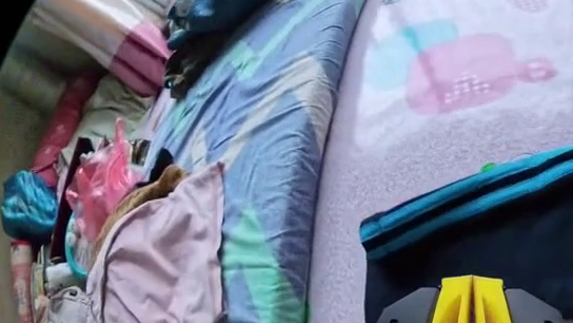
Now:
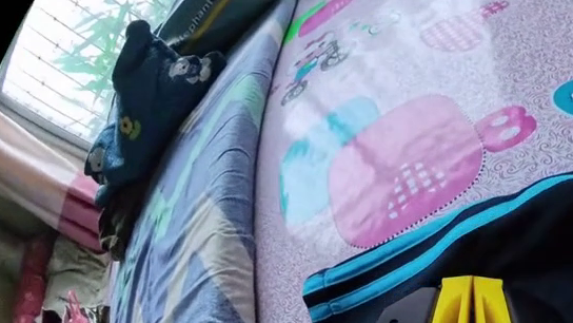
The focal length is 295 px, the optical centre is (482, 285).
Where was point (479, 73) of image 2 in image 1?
[534, 31]
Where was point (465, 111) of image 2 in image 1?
[515, 52]
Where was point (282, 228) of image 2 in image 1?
[364, 91]
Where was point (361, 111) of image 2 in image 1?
[445, 30]
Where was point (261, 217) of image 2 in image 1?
[347, 81]
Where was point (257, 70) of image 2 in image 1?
out of view
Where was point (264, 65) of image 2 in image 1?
out of view
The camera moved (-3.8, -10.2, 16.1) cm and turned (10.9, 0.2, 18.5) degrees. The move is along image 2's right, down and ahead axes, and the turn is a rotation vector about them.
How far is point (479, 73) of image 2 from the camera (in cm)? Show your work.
Same point in image 1: (534, 31)
Lens distortion: too large to triangulate
Depth ≈ 30.2 cm
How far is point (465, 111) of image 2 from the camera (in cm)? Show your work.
Same point in image 1: (515, 52)
Lens distortion: too large to triangulate
Depth ≈ 29.5 cm
